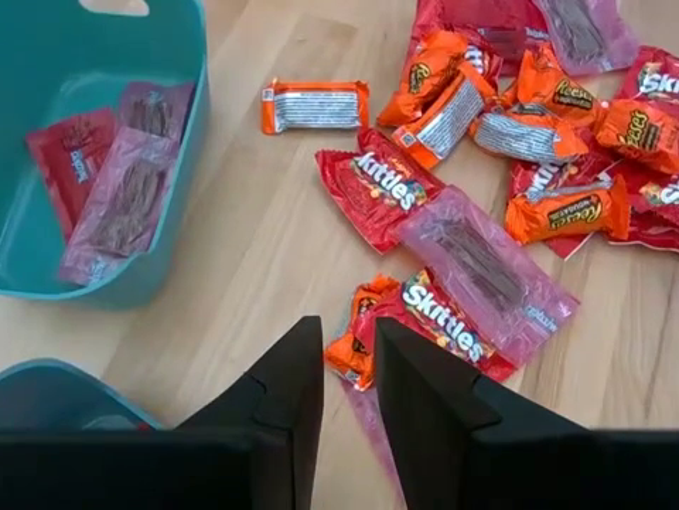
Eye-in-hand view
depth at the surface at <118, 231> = 286 mm
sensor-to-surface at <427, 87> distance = 315 mm
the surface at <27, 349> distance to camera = 273 mm
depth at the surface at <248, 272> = 296 mm
